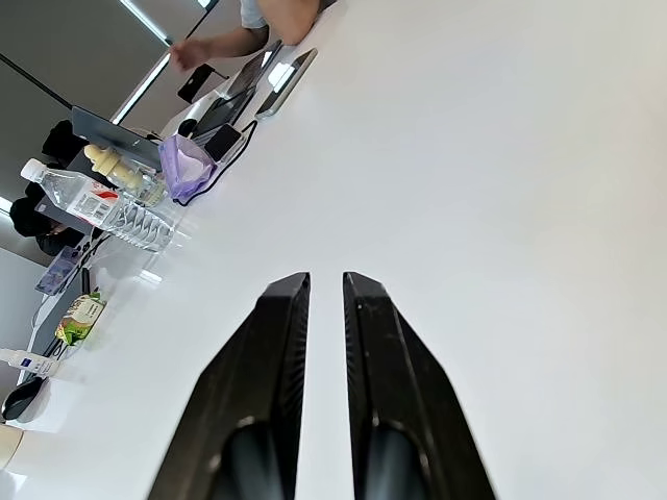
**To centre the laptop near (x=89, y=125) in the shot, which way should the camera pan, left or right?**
left

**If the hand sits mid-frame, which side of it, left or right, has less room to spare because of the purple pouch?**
left

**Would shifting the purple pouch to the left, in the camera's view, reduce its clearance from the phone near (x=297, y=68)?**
no

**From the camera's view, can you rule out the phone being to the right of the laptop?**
no

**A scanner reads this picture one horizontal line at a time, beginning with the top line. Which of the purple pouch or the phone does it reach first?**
the phone

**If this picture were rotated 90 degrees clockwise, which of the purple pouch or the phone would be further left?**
the purple pouch

